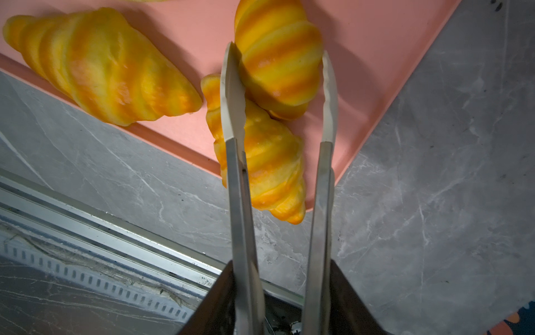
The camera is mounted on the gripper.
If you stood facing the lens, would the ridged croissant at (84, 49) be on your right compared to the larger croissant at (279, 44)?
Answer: Yes.
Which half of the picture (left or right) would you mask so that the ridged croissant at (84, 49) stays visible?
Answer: Right.
